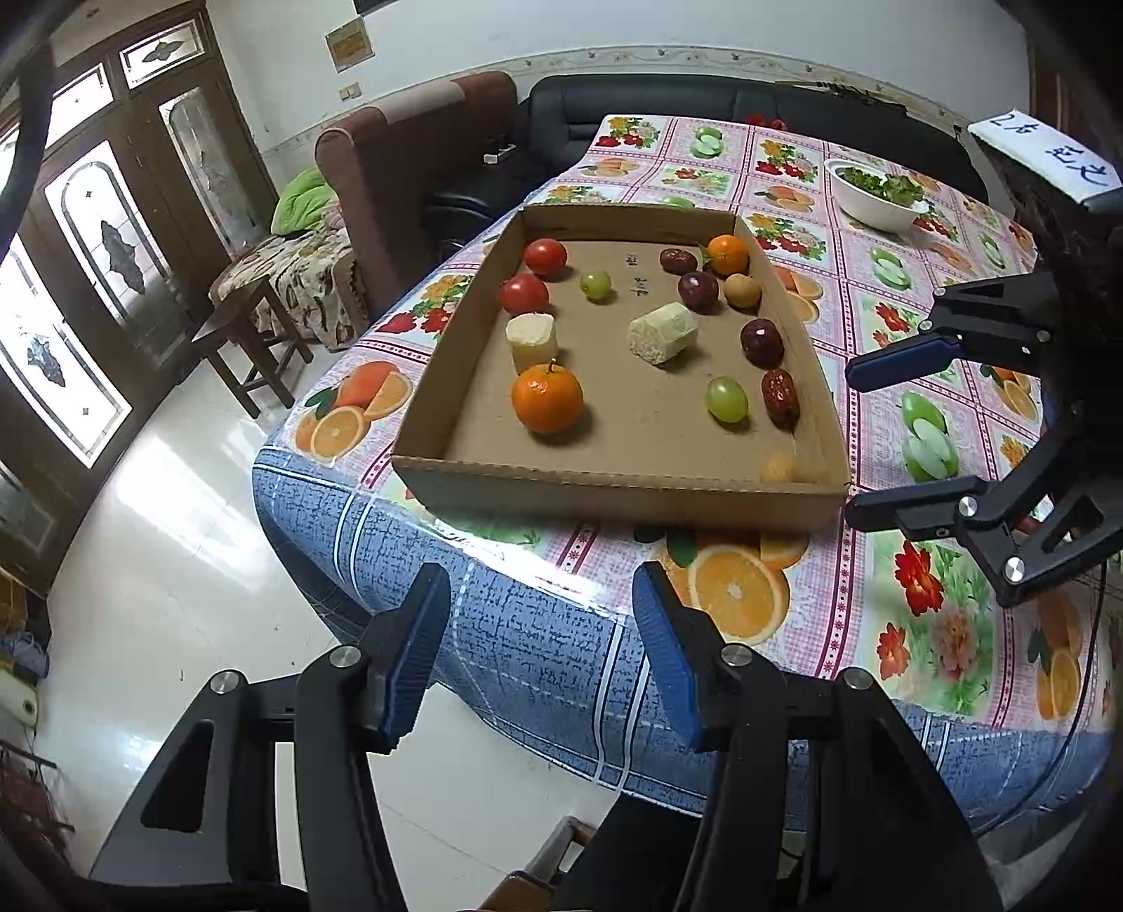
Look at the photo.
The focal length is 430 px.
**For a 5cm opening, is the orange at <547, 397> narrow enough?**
yes

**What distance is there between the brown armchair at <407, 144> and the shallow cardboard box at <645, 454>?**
Best guess: 144cm.

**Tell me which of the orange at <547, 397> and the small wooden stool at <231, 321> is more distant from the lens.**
Looks like the small wooden stool.

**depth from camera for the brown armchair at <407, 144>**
Its depth is about 109cm.

